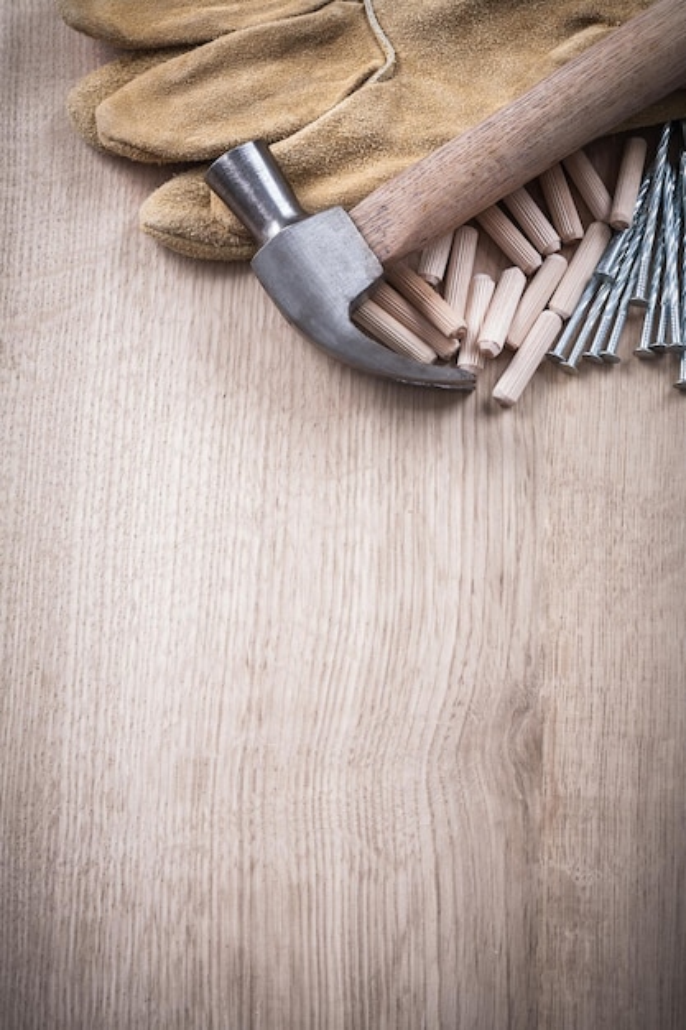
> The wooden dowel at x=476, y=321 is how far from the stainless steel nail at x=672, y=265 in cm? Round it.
8 centimetres
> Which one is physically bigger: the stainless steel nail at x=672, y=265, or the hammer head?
the hammer head
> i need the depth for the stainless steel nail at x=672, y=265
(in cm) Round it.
64 centimetres
